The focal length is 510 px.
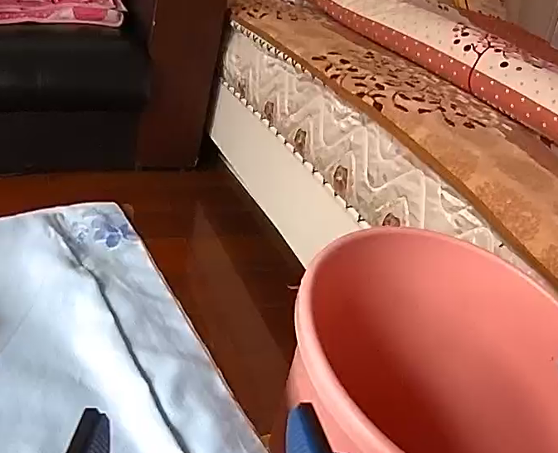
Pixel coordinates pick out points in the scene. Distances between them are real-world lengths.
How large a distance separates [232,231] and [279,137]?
291mm

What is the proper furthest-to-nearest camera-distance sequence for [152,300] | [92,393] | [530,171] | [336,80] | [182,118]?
[182,118], [336,80], [530,171], [152,300], [92,393]

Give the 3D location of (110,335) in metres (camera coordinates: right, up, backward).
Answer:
(-0.085, -0.055, -0.245)

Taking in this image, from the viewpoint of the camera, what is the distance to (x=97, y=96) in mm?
1184

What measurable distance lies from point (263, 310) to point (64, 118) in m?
0.69

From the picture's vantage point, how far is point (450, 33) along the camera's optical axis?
0.97 metres

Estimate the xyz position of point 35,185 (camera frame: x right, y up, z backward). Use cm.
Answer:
(-62.4, 11.8, -121.4)

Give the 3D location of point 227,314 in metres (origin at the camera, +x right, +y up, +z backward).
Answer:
(-0.103, -0.177, -1.019)

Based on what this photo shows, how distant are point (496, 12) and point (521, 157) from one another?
1.81 meters

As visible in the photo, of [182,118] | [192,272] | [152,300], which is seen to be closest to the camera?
[152,300]

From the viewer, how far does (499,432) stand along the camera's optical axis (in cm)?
36.5

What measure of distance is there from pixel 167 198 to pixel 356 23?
0.67 metres

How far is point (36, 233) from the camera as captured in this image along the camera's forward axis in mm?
285

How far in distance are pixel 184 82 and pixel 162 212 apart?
348 millimetres

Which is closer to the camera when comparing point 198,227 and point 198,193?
point 198,227

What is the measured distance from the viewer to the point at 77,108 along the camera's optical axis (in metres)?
1.19

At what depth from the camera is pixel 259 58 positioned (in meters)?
1.15

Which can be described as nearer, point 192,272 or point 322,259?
point 322,259

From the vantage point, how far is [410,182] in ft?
2.45

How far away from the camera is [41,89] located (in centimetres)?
110.3

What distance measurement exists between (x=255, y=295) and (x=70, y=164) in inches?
24.09

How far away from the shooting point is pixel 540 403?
13.16 inches

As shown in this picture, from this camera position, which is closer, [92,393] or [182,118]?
[92,393]
